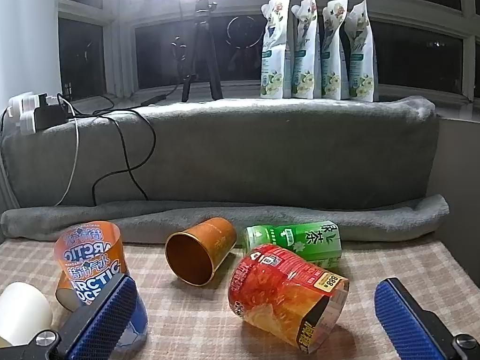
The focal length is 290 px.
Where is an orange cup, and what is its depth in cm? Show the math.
Location: (216, 233)
Opposite edges: (177, 232), (222, 261)
Size in the image = √((222 − 177)² + (261 − 232)²) = 54 px
Actual size ≈ 6.7 cm
Depth = focal length × actual size ÷ size in the image = 290 × 6.7 ÷ 54 = 36.0 cm
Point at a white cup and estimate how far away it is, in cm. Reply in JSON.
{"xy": [20, 311], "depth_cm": 20.4}
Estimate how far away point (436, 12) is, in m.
0.918
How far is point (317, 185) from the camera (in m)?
0.450
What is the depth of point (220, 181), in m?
0.450
